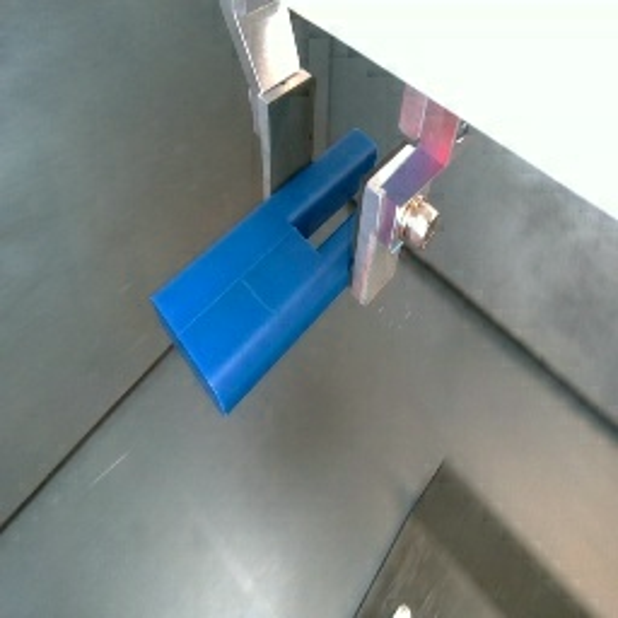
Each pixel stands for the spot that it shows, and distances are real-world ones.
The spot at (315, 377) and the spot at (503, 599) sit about 17.1 cm from each other.
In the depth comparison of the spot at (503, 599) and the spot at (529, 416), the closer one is the spot at (503, 599).
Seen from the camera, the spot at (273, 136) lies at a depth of 13.3 cm.
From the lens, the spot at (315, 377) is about 31.4 cm away.
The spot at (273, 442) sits 29.3 cm from the camera.
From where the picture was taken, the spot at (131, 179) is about 28.8 cm away.
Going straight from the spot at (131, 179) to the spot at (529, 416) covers 34.4 cm.
